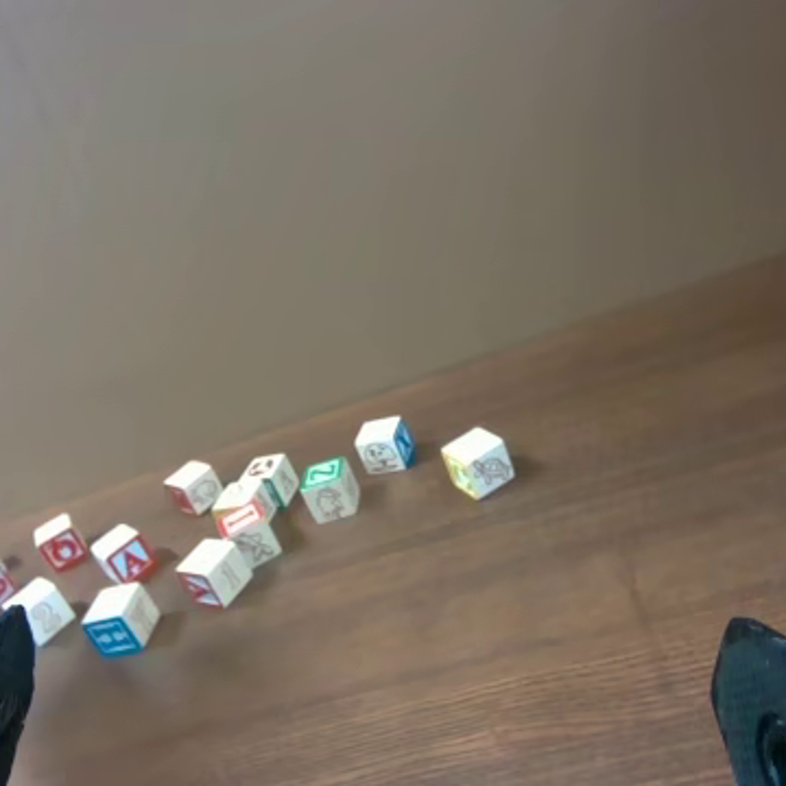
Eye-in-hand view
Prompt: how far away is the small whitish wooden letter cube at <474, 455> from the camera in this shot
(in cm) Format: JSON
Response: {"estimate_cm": 44.4}

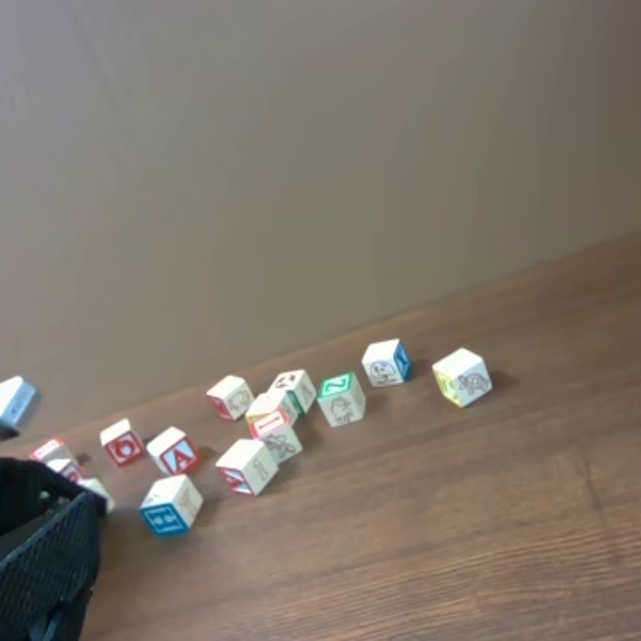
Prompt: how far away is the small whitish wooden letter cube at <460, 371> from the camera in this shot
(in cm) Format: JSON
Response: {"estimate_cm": 44.4}

